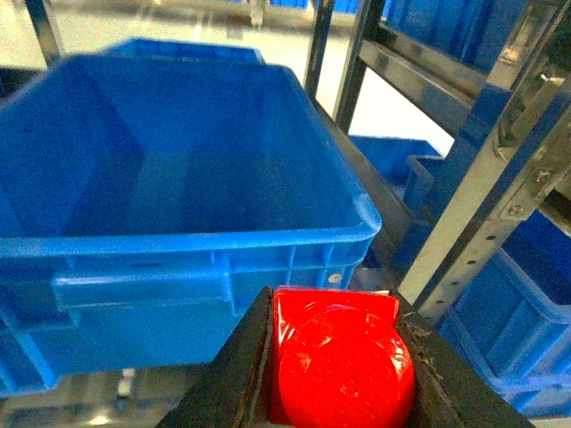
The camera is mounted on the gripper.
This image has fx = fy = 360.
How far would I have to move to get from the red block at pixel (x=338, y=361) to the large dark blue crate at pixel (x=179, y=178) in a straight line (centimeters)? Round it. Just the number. 56
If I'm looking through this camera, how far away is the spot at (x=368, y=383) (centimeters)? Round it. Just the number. 7
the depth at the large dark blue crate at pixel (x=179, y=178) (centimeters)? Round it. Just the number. 59
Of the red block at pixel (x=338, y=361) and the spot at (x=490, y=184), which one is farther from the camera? spot at (x=490, y=184)
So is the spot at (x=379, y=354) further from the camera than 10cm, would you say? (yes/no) No
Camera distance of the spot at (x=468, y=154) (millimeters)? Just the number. 338
